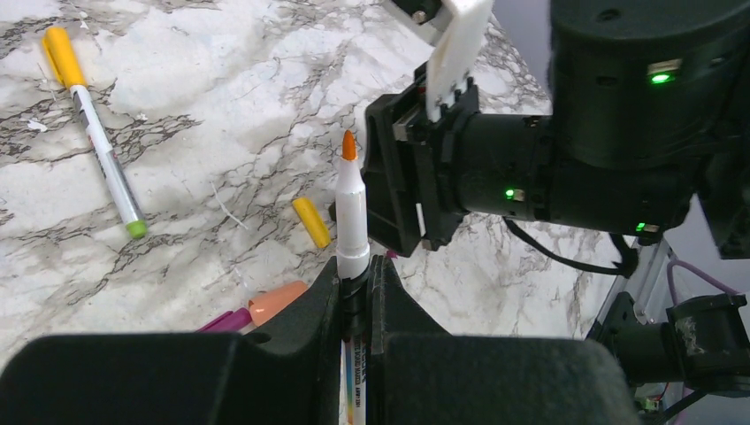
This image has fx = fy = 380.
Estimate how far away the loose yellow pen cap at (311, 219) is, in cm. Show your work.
Actual span ~ 4.3 cm
Opposite edges: (299, 198), (327, 246)
Apparent span = sqrt((327 - 299)**2 + (246 - 198)**2) = 56 px
Distance = focal length * actual span / apparent span = 380 * 4.3 / 56 = 29.2 cm
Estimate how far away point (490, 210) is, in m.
0.208
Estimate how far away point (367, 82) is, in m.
0.399
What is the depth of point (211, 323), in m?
0.231
